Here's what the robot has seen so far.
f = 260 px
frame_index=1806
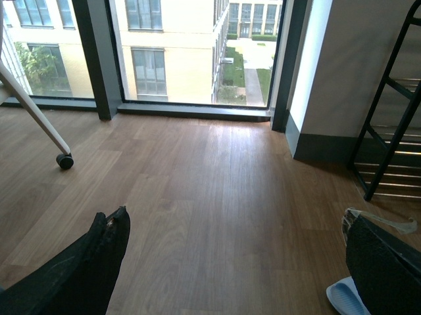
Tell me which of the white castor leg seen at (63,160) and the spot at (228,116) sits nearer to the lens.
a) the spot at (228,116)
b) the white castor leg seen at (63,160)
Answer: b
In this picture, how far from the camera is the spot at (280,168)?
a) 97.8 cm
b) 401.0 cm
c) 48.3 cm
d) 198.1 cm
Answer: a
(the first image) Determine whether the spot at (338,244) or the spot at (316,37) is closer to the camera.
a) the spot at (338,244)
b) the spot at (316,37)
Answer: a
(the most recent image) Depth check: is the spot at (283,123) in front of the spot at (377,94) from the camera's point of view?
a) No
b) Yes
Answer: a
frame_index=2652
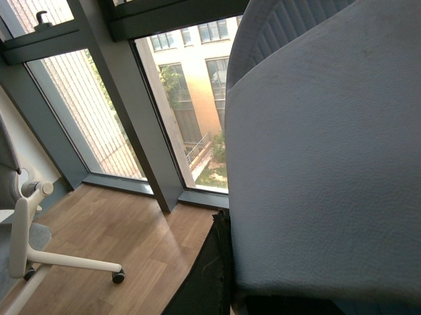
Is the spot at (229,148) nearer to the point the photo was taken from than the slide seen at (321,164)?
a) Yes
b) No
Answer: b
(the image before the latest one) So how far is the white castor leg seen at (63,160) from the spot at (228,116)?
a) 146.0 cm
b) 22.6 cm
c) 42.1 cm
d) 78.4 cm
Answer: d
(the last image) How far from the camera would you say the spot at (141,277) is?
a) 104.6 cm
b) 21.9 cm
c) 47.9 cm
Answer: a
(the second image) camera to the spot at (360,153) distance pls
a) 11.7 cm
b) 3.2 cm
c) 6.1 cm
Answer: c
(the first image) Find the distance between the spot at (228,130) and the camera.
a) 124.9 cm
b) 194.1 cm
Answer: a
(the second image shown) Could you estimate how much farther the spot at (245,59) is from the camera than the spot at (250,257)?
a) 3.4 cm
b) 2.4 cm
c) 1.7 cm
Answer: a
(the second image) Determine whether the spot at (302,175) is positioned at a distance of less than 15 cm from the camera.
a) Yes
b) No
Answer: a
